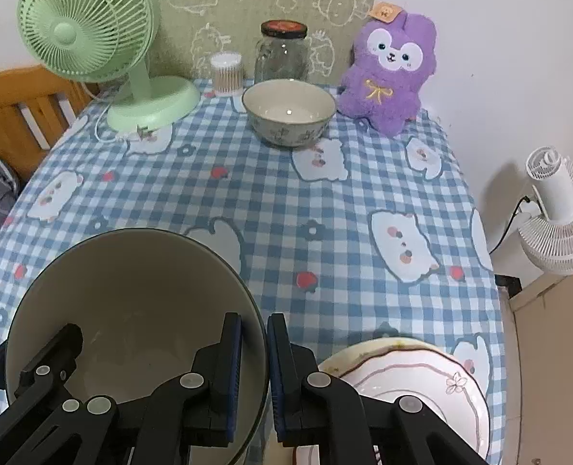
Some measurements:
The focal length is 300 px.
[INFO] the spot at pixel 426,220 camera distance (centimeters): 36.6
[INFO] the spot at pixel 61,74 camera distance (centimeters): 29.2
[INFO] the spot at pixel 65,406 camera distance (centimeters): 5.3
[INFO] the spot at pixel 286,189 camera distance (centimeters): 37.0
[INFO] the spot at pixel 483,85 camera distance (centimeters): 45.8
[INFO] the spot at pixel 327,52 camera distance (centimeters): 46.8
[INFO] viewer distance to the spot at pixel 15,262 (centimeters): 26.8
